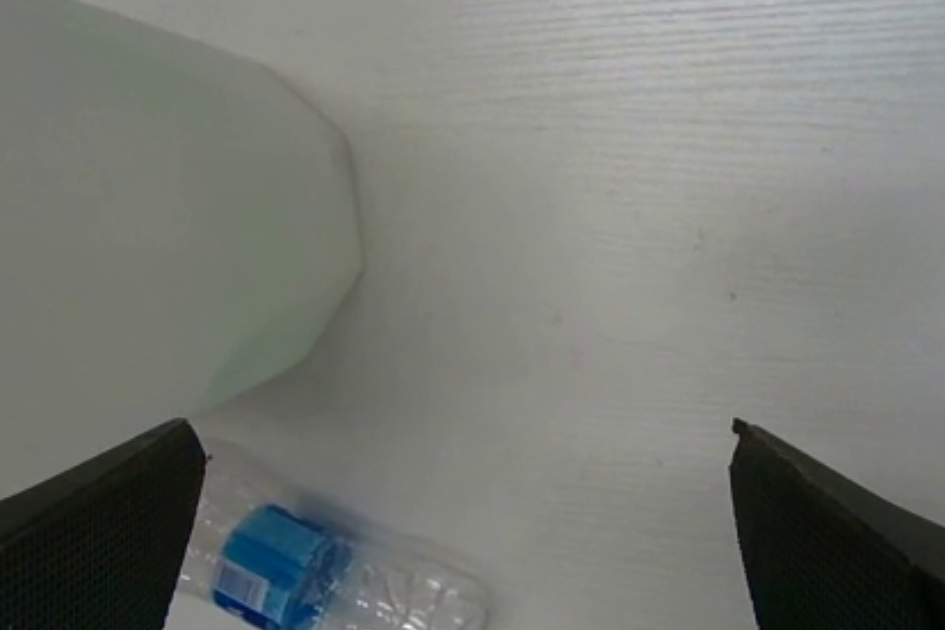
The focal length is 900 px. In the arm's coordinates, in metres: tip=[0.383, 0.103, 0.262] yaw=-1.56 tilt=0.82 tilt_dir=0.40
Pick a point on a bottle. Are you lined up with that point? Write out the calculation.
Bottle: pixel (386, 617)
Going straight down, the gripper lands at: (709, 307)
Error right in the picture: about -0.156 m
Error up in the picture: about -0.167 m
Picture right, in the arm's axes = (cos(yaw), sin(yaw)) = (cos(-1.56), sin(-1.56)) = (0.011, -1.000)
Picture up, in the arm's axes = (-sin(yaw), cos(yaw)) = (1.000, 0.011)
Move = error right * picture right + error up * picture up = -0.156 * (0.011, -1.000) + (-0.167) * (1.000, 0.011) = (-0.169, 0.154) m
Goal = tip + move = (0.383, 0.103) + (-0.169, 0.154) = (0.214, 0.257) m
Length of the move = sqrt((-0.169)^2 + 0.154^2) = 0.229 m
Lined up (within 0.02 m)? 0.229 >= 0.02, so no
